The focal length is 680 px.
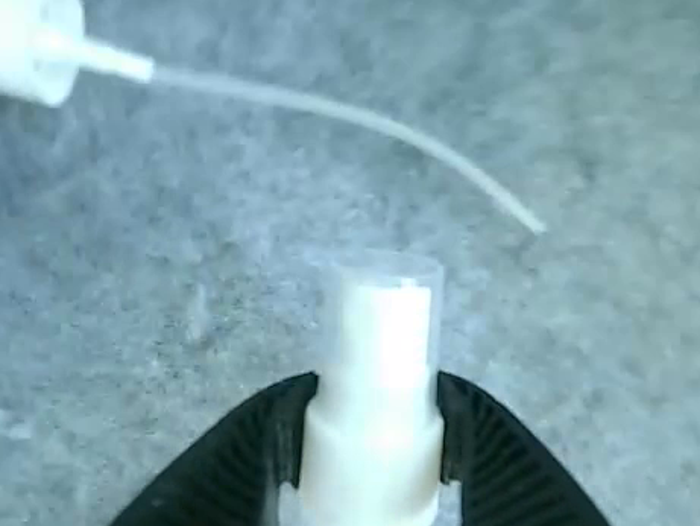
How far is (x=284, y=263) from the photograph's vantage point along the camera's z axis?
167 mm

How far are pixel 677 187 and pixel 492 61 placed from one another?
0.058 meters

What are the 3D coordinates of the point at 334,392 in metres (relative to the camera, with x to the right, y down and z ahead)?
(-0.002, 0.021, 0.111)

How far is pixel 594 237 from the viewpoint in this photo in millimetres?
171

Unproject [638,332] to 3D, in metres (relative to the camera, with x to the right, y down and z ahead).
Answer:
(0.077, 0.019, 0.178)

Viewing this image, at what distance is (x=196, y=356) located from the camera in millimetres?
171

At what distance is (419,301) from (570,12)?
3.60 inches

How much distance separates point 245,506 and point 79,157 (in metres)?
0.096

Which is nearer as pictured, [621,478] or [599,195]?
[599,195]

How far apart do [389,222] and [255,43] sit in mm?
51

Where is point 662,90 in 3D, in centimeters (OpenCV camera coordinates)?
(7.6, -4.2, 16.2)

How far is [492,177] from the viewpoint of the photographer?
0.165 m

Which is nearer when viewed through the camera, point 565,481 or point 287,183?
point 565,481

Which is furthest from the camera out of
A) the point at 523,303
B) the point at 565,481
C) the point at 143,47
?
the point at 523,303

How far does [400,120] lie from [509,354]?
67 millimetres

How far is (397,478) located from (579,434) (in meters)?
0.096

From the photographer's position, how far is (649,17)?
157 mm

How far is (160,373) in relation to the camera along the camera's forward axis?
0.564ft

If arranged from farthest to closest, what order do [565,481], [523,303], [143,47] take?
1. [523,303]
2. [143,47]
3. [565,481]

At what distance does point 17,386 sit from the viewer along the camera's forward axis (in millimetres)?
170

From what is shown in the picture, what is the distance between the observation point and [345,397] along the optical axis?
0.109 meters

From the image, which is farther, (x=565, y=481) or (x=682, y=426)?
(x=682, y=426)

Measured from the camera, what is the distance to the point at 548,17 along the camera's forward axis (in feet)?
0.511
